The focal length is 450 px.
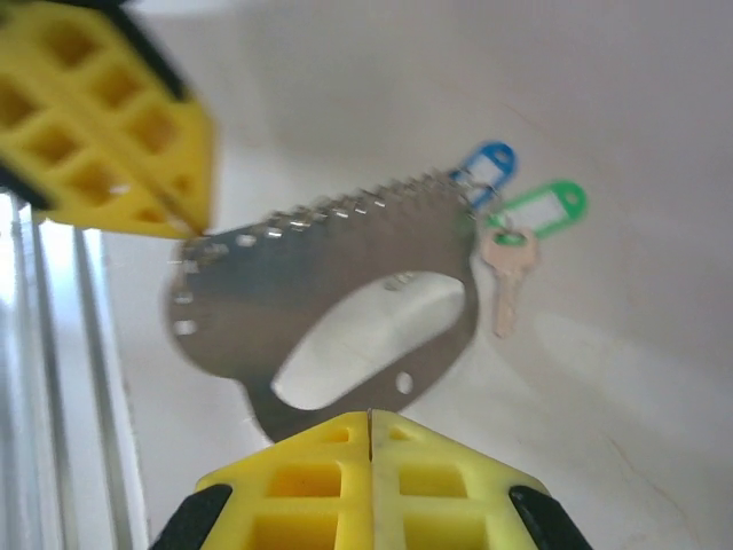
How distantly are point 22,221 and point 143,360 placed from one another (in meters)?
0.138

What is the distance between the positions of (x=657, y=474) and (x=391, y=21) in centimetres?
27.3

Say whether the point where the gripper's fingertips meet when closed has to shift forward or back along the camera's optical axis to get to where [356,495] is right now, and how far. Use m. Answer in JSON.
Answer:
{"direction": "back", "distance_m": 0.033}

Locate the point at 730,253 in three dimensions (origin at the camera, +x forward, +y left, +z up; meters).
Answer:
(0.198, -0.163, 0.009)

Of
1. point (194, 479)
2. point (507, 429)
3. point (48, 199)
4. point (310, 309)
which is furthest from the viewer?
point (194, 479)

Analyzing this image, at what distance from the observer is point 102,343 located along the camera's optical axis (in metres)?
0.253

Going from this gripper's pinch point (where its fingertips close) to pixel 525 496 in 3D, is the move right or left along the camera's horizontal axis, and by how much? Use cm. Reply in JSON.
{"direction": "right", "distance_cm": 2.0}

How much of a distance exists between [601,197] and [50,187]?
0.724 ft

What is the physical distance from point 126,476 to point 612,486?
0.229 metres

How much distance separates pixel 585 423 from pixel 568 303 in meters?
0.053

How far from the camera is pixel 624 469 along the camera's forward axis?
0.604ft

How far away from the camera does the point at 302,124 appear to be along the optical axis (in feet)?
0.870

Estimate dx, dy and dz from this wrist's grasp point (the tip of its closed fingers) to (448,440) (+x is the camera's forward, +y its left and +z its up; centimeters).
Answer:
(-1.6, -1.3, 0.5)

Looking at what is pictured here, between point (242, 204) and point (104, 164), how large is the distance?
0.484 ft

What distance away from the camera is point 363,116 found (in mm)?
258

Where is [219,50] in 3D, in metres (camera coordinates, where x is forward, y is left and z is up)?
(0.295, 0.096, 0.148)

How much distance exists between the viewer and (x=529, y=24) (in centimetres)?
25.2

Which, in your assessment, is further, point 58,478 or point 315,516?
point 58,478

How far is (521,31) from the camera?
9.91 inches

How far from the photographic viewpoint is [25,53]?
99 millimetres

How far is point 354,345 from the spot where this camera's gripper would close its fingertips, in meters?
0.128

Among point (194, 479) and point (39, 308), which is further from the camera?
point (39, 308)

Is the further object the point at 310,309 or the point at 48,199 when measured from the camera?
the point at 310,309

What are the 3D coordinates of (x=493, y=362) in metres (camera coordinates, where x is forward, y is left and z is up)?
(0.206, -0.059, -0.040)

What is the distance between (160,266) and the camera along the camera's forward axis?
0.258 meters

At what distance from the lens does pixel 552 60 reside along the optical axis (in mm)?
243

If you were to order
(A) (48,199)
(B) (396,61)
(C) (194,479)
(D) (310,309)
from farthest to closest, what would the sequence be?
(B) (396,61) → (C) (194,479) → (D) (310,309) → (A) (48,199)
